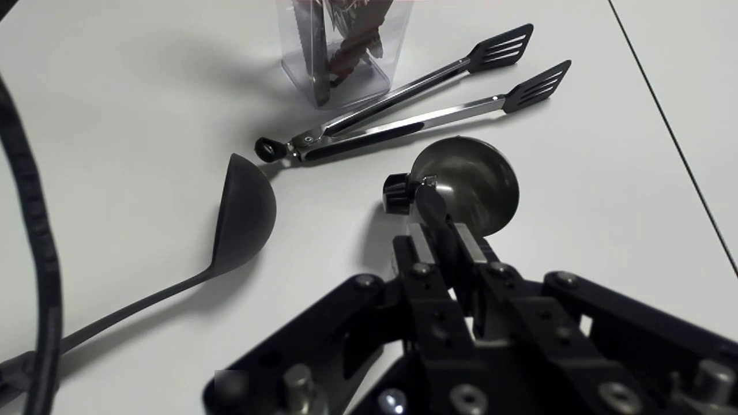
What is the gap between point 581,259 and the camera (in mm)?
346

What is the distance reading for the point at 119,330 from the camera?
274 millimetres

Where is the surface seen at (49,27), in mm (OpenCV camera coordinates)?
(-337, -193, 425)

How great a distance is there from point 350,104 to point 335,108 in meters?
0.018

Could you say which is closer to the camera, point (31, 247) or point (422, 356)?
point (422, 356)

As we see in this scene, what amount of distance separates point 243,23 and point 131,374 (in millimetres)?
383

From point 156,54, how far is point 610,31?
576 mm

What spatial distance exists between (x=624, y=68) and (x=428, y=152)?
1.185ft

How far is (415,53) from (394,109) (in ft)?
0.331

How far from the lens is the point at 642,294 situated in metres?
0.335

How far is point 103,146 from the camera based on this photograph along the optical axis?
0.353m

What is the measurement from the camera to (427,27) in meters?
0.499

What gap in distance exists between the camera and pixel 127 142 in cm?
35.8

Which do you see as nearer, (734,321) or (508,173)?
(508,173)

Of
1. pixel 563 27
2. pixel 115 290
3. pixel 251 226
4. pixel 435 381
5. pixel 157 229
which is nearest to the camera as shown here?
pixel 435 381

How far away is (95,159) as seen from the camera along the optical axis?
0.345m

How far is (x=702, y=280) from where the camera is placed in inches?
13.74

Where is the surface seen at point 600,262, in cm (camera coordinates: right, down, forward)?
(20.9, 4.9, 34.7)

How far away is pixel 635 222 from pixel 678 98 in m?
0.219

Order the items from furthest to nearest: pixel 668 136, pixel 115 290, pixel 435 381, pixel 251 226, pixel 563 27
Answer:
pixel 563 27 → pixel 668 136 → pixel 115 290 → pixel 251 226 → pixel 435 381

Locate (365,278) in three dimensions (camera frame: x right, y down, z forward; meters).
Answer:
(0.001, 0.023, 0.125)

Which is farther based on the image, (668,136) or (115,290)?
(668,136)

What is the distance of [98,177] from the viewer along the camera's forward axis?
33.7 centimetres
